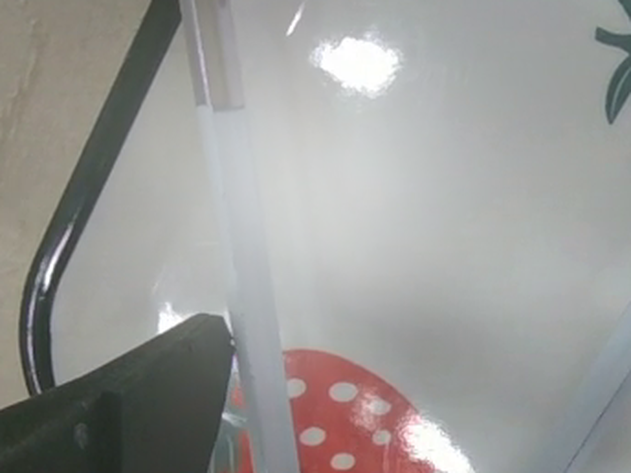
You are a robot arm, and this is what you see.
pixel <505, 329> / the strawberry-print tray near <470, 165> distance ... 3.8 cm
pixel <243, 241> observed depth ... 18.6 cm
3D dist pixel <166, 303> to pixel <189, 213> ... 2.2 cm
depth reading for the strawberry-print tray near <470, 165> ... 17.4 cm
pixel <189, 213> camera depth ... 19.1 cm
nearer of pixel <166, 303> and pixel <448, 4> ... pixel <448, 4>
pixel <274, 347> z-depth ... 18.9 cm
